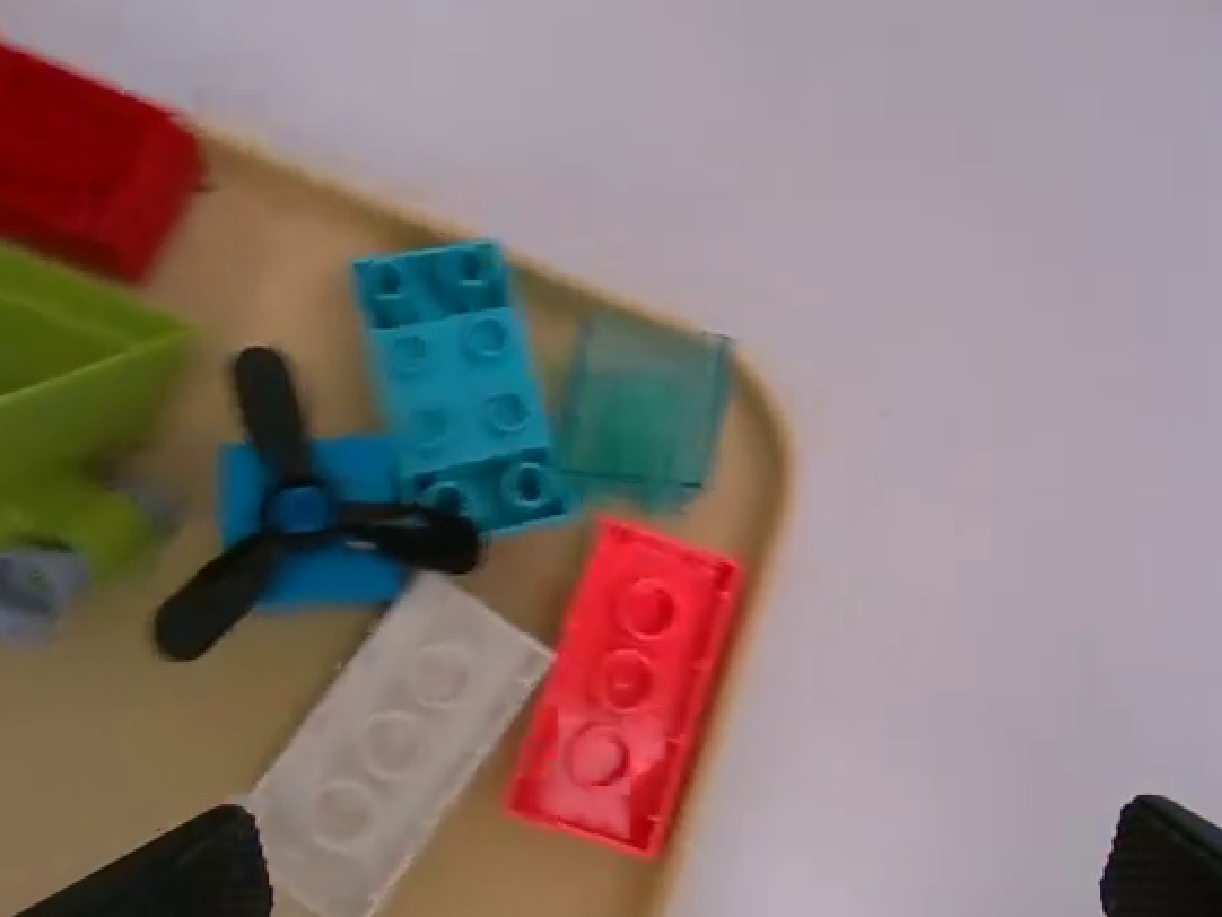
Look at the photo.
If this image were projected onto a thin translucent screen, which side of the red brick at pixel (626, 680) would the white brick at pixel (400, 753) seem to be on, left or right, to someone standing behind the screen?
right
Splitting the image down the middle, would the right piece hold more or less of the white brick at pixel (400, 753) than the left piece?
less
